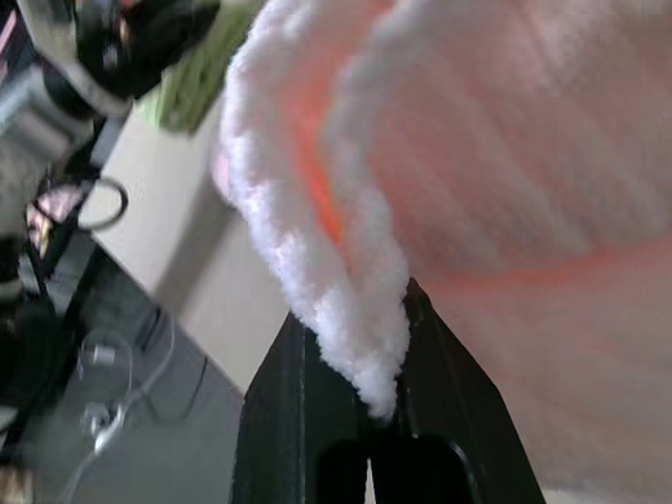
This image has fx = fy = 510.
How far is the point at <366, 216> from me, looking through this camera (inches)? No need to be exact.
3 inches.

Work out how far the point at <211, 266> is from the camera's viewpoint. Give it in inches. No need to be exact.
15 inches.

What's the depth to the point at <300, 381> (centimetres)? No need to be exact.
6 centimetres.

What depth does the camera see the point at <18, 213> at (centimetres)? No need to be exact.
38 centimetres.

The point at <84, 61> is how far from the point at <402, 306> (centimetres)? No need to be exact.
38 centimetres.

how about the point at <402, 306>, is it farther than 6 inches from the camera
No.

